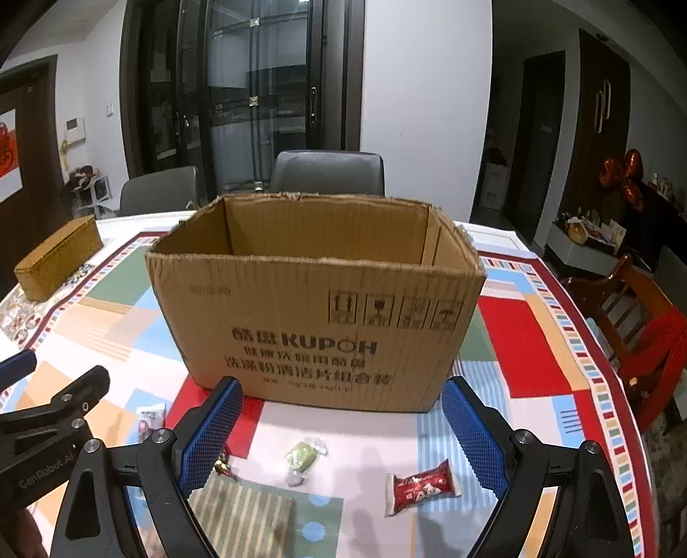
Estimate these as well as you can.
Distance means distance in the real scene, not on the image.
From the spot at pixel (145, 469) to the spot at pixel (291, 294) it is 125 millimeters.
The spot at pixel (291, 294) has a depth from the camera of 163 millimeters.
Measured in 3D, the distance from the spot at pixel (464, 274) to the spot at pixel (423, 438) is 158 millimeters.
Between the spot at pixel (434, 493) and the spot at pixel (423, 438), the object deeper in the scene is the spot at pixel (423, 438).
The vector from the spot at pixel (443, 373) to the spot at pixel (434, 493) has a length of 97 millimeters.
Judging by eye, the spot at pixel (464, 274) is 147 millimeters from the camera.
In camera coordinates, the spot at pixel (443, 373) has a depth of 193 millimeters.
Weighing the spot at pixel (302, 513) against the spot at pixel (145, 469) for camera distance, the nearer is the spot at pixel (145, 469).
